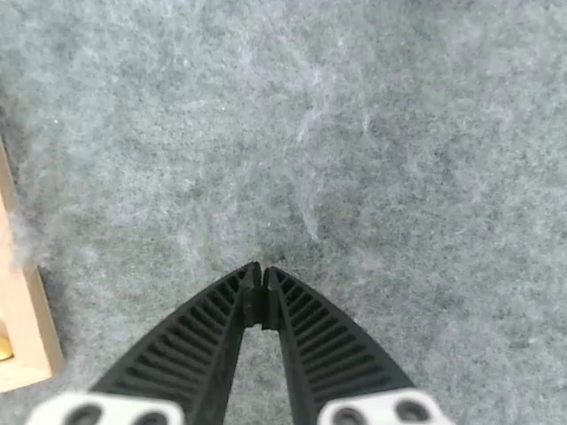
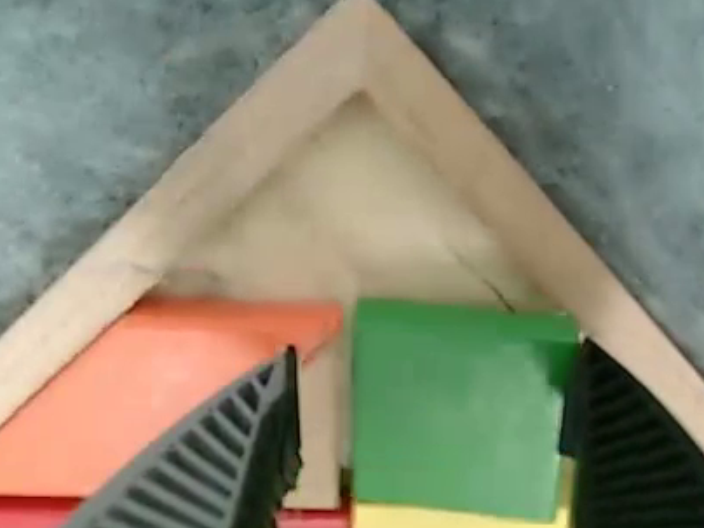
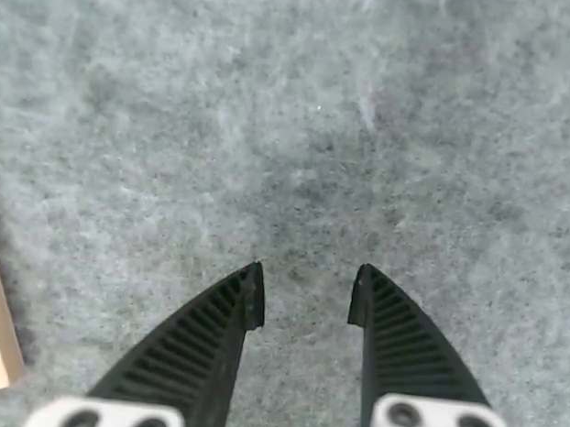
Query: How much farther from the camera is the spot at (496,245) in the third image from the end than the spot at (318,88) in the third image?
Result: 23 mm
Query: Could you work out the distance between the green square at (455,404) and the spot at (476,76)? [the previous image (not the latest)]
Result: 52 mm
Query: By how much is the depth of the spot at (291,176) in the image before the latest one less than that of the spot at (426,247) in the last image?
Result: 23 mm
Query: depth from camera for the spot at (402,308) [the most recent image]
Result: 108 mm
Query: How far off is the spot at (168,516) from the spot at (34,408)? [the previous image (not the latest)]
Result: 51 mm
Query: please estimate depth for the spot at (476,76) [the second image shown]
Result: 121 mm
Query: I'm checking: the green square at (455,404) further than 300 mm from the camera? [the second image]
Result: no
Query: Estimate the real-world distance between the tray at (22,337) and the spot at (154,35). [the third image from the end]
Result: 113 mm
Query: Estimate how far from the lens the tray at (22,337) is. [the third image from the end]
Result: 132 mm
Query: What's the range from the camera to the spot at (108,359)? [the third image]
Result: 143 mm
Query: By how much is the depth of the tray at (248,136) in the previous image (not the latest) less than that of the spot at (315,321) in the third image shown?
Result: 29 mm
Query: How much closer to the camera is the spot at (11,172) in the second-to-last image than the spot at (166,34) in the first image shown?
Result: 22 mm
